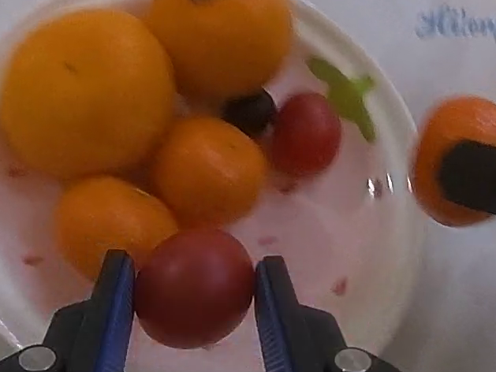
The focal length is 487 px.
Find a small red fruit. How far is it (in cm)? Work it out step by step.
Location: (306, 133)
Opposite edges: (289, 182), (321, 95)
Apparent span = sqrt((321 - 289)**2 + (182 - 95)**2) = 93 px
Real span ~ 4.0 cm
Distance from the camera = focal length * real span / apparent span = 487 * 4.0 / 93 = 20.9 cm
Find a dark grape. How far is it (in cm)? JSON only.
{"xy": [249, 110], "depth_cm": 20.6}
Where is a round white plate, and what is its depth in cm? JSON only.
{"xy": [379, 318], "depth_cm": 16.6}
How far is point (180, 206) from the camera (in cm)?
16.9
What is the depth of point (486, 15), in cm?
25.6
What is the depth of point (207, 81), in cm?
18.7
